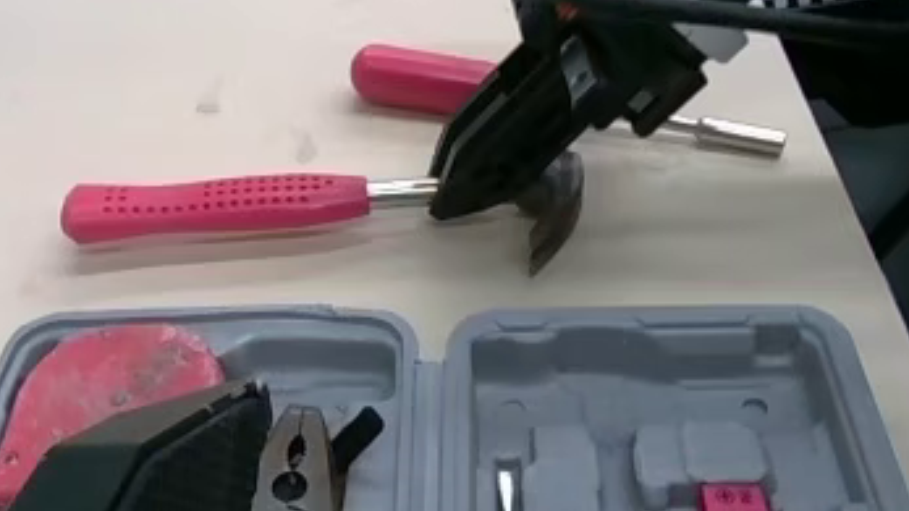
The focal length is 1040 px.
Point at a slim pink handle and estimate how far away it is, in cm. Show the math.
Pixel: (273, 203)
Edge pixels: (60, 215), (367, 199)
Apparent size = √((367 − 60)² + (215 − 199)²) = 307 px
Actual size ≈ 10.0 cm
Distance = focal length × actual size ÷ apparent size = 1040 × 10.0 ÷ 307 = 33.9 cm
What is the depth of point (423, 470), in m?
0.27
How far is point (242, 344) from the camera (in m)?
0.29
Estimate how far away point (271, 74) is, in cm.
41.8
